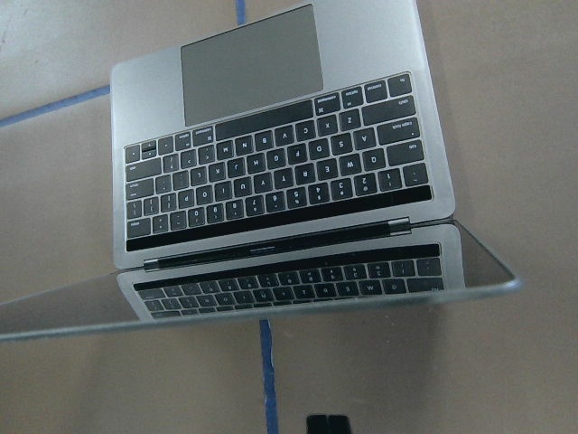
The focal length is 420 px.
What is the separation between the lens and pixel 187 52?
1.343 feet

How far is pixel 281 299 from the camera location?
186 mm

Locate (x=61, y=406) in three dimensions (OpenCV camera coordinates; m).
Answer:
(-0.217, 0.182, 0.396)

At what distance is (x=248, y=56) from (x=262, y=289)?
269 mm

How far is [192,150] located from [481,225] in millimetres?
253

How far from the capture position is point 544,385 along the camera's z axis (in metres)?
0.273

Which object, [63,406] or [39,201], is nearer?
[63,406]

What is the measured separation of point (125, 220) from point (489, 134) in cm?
32.5

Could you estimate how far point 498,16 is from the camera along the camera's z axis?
324 mm

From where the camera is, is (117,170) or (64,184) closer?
(117,170)

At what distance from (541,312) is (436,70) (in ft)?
0.641

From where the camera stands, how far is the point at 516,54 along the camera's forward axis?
0.315 metres

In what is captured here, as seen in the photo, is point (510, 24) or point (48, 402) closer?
point (510, 24)

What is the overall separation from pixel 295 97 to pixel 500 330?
24.1cm

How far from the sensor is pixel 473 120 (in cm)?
31.7

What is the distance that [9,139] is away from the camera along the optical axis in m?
0.484

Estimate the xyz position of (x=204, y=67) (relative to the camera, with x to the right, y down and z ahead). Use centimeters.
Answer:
(-8.2, -14.2, 40.0)

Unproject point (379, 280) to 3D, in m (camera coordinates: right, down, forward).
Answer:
(0.040, 0.029, 0.186)

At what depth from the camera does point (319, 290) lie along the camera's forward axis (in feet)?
0.610

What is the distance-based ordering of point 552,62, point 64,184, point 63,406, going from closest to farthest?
point 552,62, point 63,406, point 64,184

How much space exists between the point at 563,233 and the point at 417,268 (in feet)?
0.531

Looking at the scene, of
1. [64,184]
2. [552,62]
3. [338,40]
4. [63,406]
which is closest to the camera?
[552,62]

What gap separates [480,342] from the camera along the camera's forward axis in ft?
0.952
